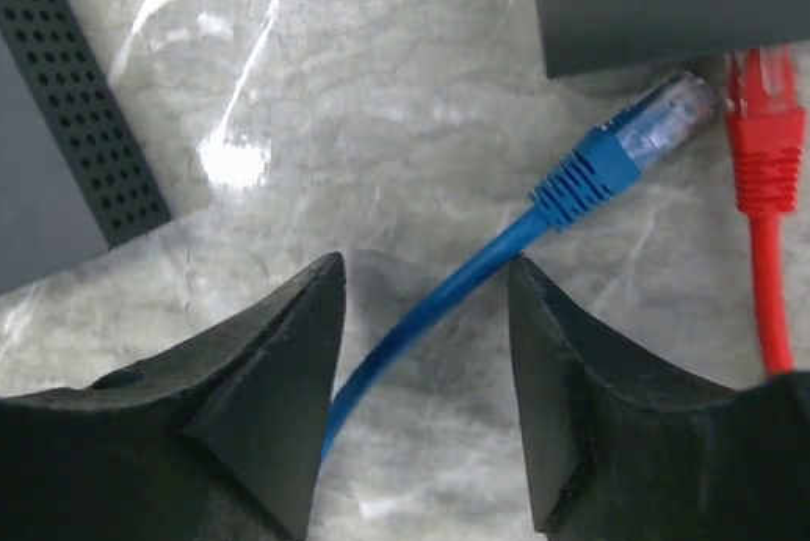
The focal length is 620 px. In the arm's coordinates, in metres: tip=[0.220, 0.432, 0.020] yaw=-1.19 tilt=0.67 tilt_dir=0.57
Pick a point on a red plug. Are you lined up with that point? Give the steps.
Red plug: pixel (766, 119)
Where the gripper would land, going straight down: (428, 264)
Offset right in the picture ≈ 0.071 m
Offset up in the picture ≈ 0.038 m
Picture right, in the arm's axes = (cos(yaw), sin(yaw)) = (cos(-1.19), sin(-1.19)) = (0.372, -0.928)
Picture up, in the arm's axes = (-sin(yaw), cos(yaw)) = (0.928, 0.372)
Move = offset right · picture right + offset up · picture up = 0.071 · (0.372, -0.928) + 0.038 · (0.928, 0.372) = (0.062, -0.052) m
Goal = tip + move = (0.220, 0.432) + (0.062, -0.052) = (0.282, 0.380) m
Distance to move = √(0.062² + (-0.052)²) = 0.081 m
Lined up (within 0.02 m)? 0.081 ≥ 0.02, so no
